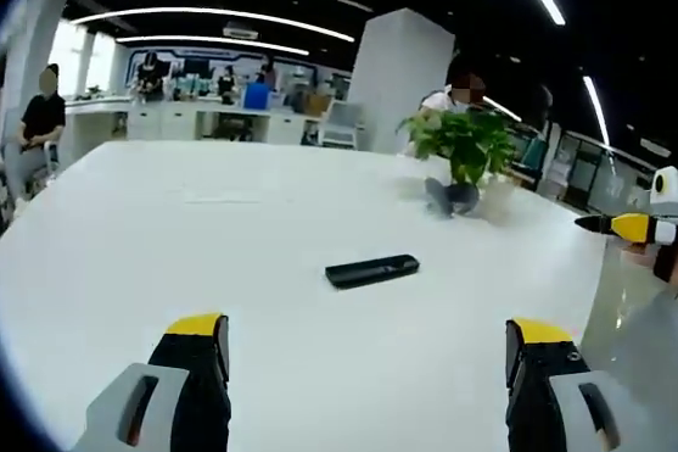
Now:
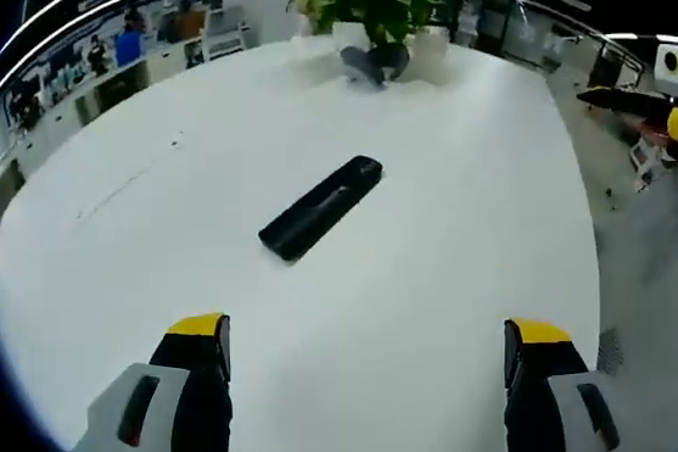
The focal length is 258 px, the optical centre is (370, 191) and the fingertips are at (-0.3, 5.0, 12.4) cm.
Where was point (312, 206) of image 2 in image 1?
[366, 268]
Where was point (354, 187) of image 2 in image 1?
[397, 270]
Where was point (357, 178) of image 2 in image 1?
[400, 266]
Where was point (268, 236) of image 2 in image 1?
[331, 272]
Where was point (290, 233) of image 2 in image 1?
[346, 275]
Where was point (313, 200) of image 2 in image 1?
[368, 265]
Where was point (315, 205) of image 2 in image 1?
[368, 268]
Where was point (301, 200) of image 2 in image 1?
[361, 262]
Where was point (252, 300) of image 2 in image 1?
[299, 311]
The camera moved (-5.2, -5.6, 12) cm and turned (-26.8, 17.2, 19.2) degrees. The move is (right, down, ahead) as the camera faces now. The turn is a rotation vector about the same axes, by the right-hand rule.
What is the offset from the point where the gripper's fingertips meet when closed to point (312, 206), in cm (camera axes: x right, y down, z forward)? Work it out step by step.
In image 1: (366, 268)
Lens distortion: too large to triangulate
Depth ≈ 23.4 cm
Right of the camera = (x - centre x) * depth / focal length = (312 - 370) * 23.4 / 258 = -5.3 cm
Down from the camera = (y - centre y) * depth / focal length = (206 - 191) * 23.4 / 258 = 1.4 cm
Offset = (right, down, depth) - fingertips = (-5.3, 1.4, 23.4) - (-0.3, 5.0, 12.4) = (-5.0, -3.6, 11.0) cm
Would the fingertips close on that exact spot? no
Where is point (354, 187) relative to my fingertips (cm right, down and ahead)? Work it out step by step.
In image 1: (397, 270)
Lens distortion: too large to triangulate
Depth ≈ 26.0 cm
Right of the camera = (x - centre x) * depth / focal length = (354 - 370) * 26.0 / 258 = -1.6 cm
Down from the camera = (y - centre y) * depth / focal length = (187 - 191) * 26.0 / 258 = -0.4 cm
Offset = (right, down, depth) - fingertips = (-1.6, -0.4, 26.0) - (-0.3, 5.0, 12.4) = (-1.3, -5.4, 13.6) cm
Would the fingertips close on that exact spot? no
